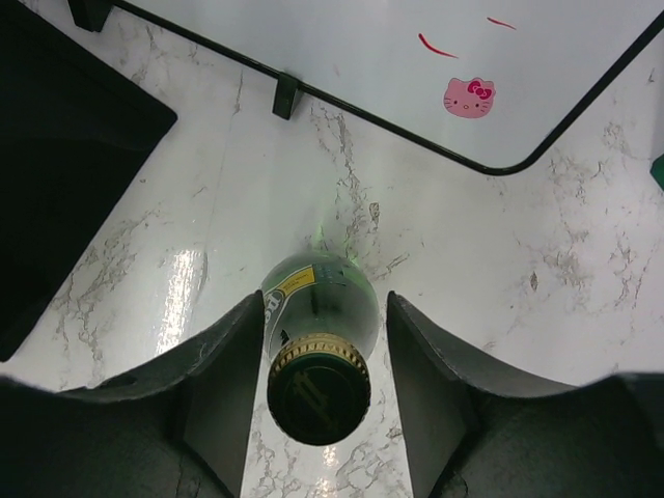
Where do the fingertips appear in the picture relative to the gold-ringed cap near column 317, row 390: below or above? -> above
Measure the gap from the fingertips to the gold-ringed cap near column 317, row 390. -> 48 millimetres
